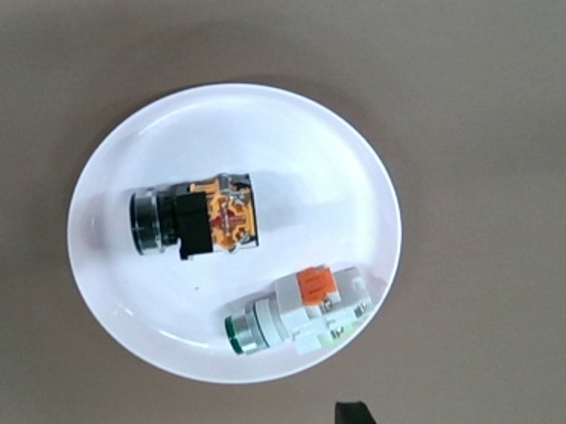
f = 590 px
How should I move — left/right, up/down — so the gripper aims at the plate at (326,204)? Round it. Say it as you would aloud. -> Eight centimetres to the right / four centimetres up.
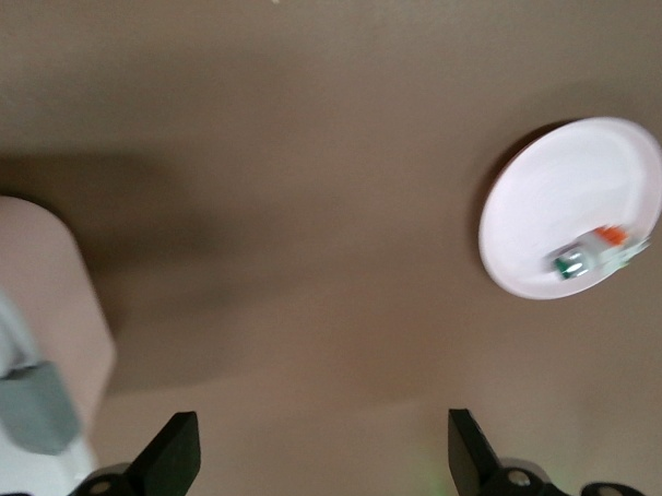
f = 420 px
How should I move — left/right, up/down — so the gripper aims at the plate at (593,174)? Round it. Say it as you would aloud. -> Twenty-five centimetres to the right / twelve centimetres up.
